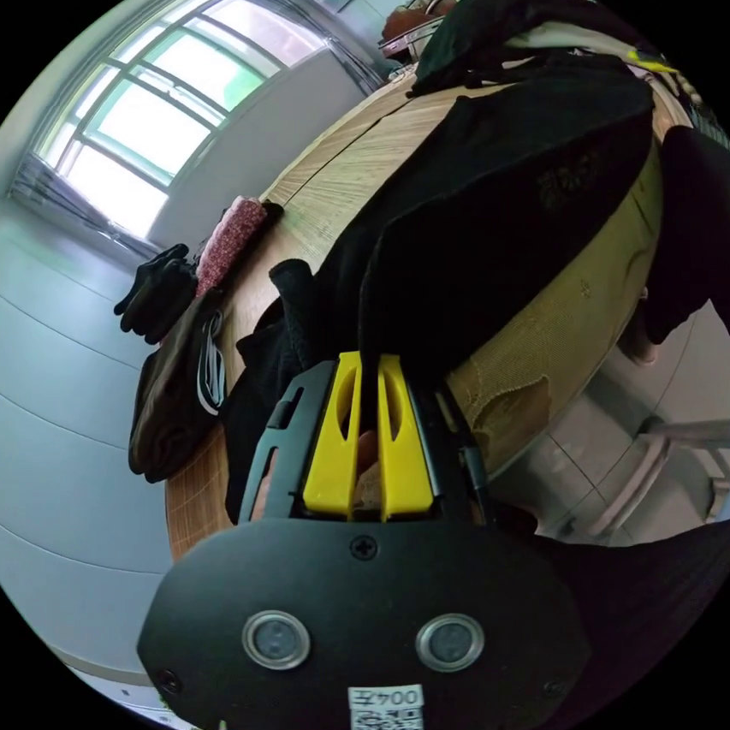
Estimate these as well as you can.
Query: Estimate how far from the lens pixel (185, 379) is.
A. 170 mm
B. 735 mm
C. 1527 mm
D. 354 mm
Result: D. 354 mm
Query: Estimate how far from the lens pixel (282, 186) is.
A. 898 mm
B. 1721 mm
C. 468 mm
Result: A. 898 mm
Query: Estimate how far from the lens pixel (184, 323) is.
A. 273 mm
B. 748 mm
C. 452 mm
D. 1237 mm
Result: C. 452 mm
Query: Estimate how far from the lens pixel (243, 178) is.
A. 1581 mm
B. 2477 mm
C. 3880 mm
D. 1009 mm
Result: A. 1581 mm
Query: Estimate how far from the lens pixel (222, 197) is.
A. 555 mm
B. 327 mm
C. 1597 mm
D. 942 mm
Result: C. 1597 mm
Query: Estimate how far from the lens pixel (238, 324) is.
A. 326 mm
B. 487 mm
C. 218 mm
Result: B. 487 mm
